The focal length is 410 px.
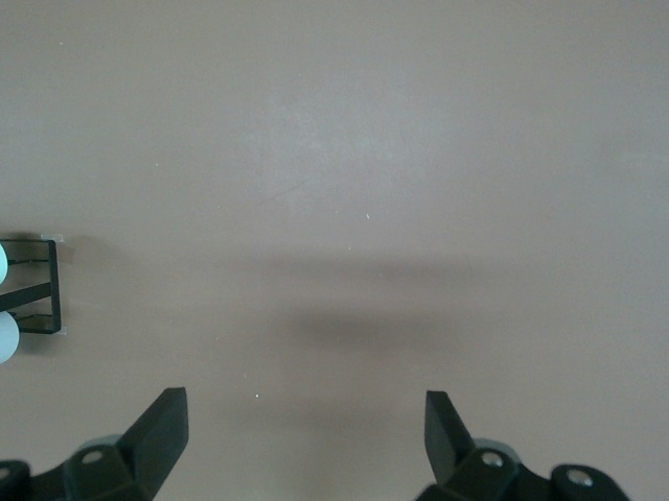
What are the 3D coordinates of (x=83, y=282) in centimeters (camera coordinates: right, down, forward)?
(-35.4, 4.2, 55.9)

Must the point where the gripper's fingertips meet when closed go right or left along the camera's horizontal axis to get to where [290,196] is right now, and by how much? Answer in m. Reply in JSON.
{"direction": "left", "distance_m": 0.051}

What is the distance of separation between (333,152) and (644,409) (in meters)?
0.557

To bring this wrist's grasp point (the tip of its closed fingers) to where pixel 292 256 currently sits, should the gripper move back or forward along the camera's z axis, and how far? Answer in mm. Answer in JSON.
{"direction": "forward", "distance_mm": 380}

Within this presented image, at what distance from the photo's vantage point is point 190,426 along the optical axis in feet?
1.918

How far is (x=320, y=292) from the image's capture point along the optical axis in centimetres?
55.0

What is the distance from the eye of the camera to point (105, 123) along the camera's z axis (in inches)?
20.72

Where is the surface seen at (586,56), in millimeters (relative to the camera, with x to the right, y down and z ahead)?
(309, -242, 495)

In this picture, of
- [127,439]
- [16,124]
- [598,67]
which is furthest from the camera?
[16,124]

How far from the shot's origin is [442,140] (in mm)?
515

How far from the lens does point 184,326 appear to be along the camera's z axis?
56.4 cm

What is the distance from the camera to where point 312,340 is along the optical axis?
561 mm

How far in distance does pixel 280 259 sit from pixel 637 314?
1.595 ft

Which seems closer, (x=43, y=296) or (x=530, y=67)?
(x=530, y=67)

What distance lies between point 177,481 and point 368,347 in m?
0.355

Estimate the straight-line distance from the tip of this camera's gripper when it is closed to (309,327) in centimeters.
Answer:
39.8

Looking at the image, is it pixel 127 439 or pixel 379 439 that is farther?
pixel 379 439

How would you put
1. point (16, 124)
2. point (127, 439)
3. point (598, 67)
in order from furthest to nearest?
point (16, 124) → point (598, 67) → point (127, 439)

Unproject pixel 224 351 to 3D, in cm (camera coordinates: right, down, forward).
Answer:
(-15.9, 13.9, 56.7)

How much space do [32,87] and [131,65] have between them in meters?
0.135

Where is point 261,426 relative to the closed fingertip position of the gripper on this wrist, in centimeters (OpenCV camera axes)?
(-9.8, 19.2, 41.8)

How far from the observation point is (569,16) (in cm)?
48.9

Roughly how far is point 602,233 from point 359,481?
485 mm

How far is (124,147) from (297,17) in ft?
0.916

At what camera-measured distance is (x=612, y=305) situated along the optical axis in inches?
21.23

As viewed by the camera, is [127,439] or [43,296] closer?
[127,439]

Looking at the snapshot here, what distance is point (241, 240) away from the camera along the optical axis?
1.782 feet
